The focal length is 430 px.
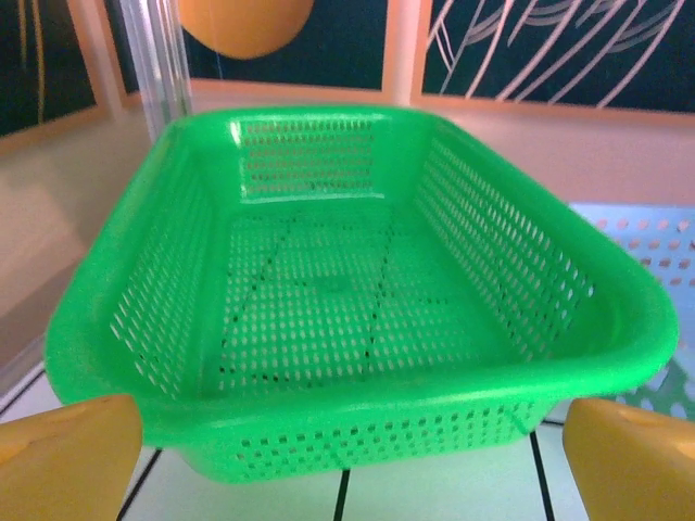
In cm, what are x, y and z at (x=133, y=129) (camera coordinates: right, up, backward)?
(-22.2, 13.9, -44.5)

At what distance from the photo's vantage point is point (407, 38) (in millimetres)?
421

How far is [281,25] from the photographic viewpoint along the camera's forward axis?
0.435 m

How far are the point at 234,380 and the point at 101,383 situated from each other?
122 mm

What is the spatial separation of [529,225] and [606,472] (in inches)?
8.39

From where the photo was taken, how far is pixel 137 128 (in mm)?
451

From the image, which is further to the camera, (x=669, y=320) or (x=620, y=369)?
(x=669, y=320)

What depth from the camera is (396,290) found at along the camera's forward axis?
341 millimetres

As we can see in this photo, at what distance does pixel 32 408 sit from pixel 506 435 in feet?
0.868

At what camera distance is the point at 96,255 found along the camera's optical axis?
0.658ft

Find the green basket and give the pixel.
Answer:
(359, 376)

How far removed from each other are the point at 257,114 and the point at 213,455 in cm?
33.8

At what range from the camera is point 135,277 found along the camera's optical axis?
215mm

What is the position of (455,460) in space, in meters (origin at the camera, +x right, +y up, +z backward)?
(0.058, -0.104, -0.225)

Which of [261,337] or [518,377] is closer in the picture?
[518,377]

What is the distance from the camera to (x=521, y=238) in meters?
0.277

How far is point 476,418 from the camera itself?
18.5cm

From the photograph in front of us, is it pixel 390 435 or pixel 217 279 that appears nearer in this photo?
pixel 390 435
